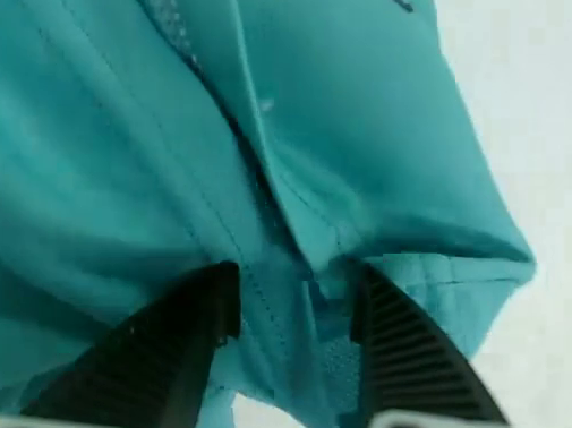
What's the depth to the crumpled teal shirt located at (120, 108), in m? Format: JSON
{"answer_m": 0.120}

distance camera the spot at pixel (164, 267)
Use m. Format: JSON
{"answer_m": 0.129}

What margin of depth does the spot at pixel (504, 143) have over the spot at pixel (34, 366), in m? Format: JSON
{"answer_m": 0.022}

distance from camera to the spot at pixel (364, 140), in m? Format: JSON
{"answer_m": 0.135}

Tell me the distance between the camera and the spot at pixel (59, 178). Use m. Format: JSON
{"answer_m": 0.118}

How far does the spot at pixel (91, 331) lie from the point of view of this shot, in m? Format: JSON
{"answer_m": 0.127}

